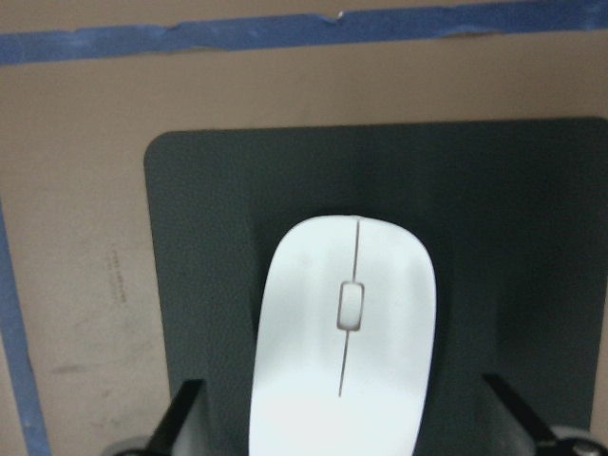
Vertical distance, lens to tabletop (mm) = 154
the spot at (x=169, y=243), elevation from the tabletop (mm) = 0
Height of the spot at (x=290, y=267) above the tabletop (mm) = 19
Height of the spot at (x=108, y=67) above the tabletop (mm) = 0
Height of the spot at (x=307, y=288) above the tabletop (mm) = 20
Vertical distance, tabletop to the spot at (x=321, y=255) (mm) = 18
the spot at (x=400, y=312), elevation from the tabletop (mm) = 21
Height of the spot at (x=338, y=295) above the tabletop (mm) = 21
